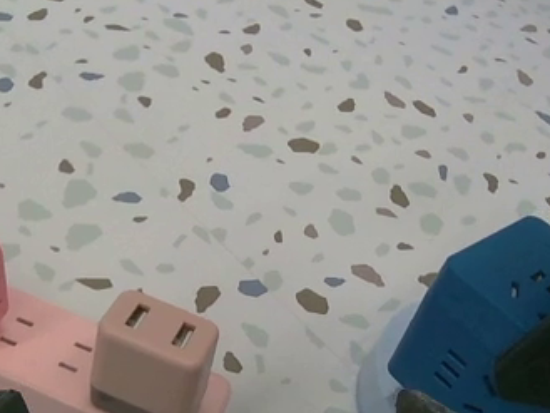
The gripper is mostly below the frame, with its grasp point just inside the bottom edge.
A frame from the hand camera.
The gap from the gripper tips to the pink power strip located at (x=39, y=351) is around 14.1 cm.
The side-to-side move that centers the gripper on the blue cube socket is 9.7 cm right.
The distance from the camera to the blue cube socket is 21.6 cm.
